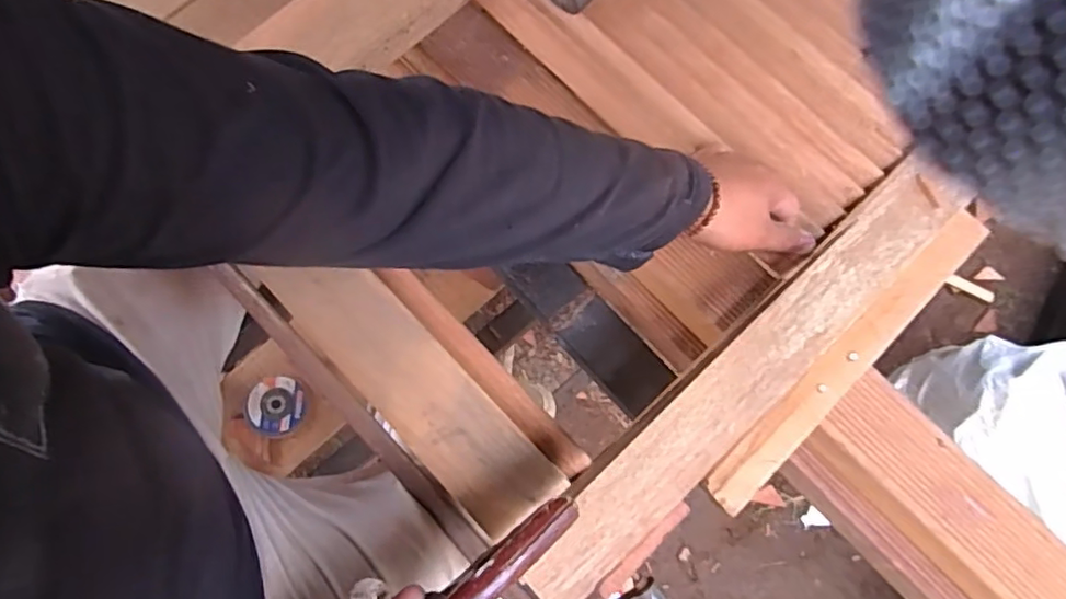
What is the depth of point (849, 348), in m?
0.51
